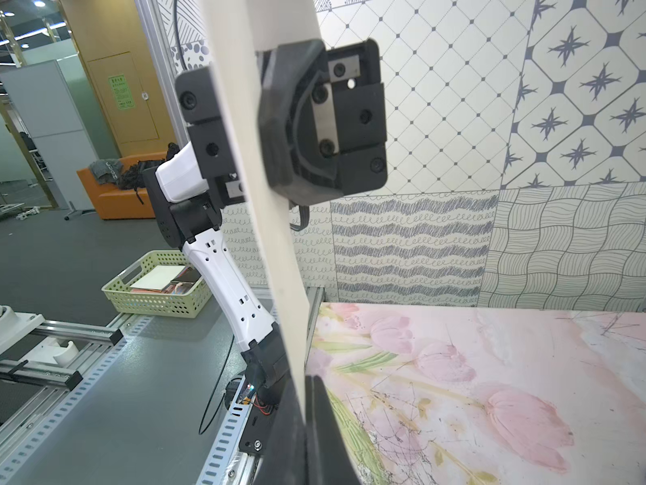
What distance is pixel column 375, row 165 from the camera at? 14.1cm.
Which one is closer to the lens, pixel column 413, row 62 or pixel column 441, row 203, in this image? Pixel column 413, row 62.
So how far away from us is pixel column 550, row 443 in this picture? 43.4cm.
